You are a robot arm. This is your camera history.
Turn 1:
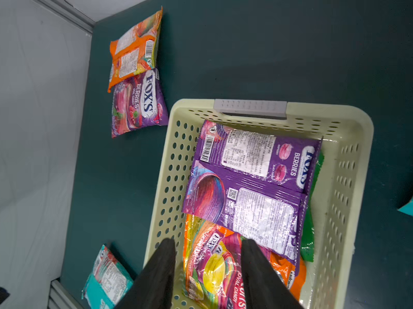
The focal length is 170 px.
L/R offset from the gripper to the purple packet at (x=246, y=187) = 49 mm to the right
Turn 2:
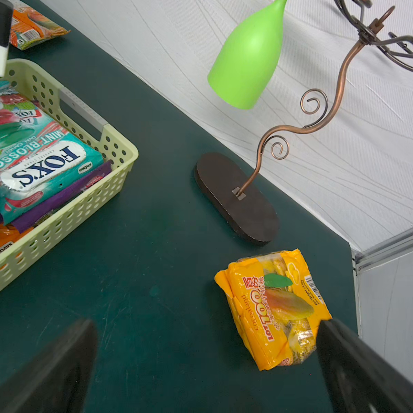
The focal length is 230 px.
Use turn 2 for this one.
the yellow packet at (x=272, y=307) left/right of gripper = Right
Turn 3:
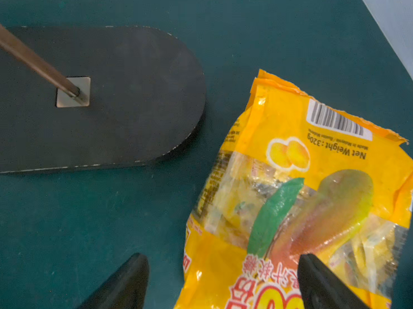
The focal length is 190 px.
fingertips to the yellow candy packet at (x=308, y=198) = 72 mm
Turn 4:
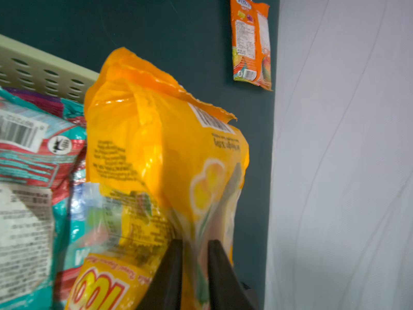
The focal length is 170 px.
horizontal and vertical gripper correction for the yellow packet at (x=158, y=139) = 16 mm to the left, 57 mm up
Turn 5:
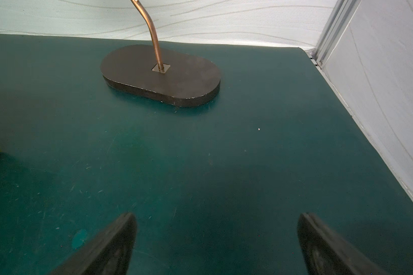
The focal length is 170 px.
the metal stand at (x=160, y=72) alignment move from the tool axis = 100 mm to the left, 32 mm up
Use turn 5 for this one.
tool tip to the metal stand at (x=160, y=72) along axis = 248 mm
